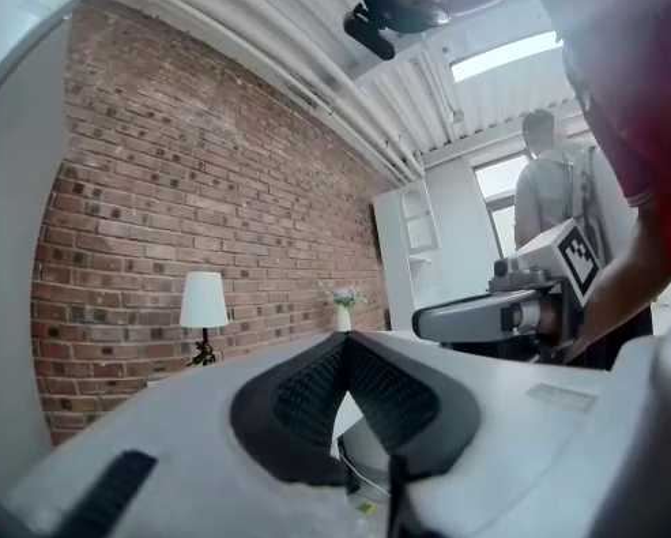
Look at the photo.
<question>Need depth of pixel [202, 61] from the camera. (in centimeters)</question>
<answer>70.5 centimeters from the camera.</answer>
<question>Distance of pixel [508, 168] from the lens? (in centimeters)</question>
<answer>Looks like 227.6 centimeters.</answer>
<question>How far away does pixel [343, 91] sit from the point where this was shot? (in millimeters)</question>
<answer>Looks like 1330 millimeters.</answer>
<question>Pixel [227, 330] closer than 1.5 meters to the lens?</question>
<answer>Yes</answer>
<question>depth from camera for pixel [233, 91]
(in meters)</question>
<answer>Close to 0.888 meters.</answer>
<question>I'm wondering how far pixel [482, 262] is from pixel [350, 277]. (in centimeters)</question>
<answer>About 195.1 centimeters.</answer>
